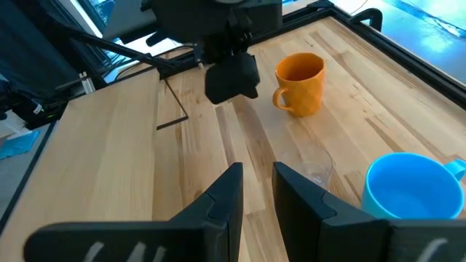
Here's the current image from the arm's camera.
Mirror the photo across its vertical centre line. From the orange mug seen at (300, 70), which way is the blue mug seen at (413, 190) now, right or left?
left

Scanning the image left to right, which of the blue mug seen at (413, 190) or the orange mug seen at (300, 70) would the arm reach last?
the blue mug

